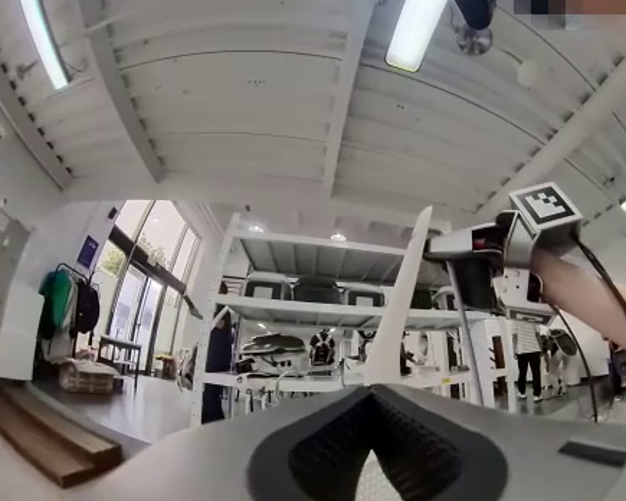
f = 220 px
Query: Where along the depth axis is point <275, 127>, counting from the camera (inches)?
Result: 65.8 inches.
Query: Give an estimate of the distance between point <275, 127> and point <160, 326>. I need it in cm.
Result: 444.3 centimeters.
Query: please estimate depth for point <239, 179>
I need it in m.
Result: 2.156 meters.
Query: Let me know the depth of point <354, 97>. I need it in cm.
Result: 136.6 centimeters.
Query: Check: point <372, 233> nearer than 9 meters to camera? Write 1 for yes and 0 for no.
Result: 1
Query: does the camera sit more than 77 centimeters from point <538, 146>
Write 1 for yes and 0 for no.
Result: 1
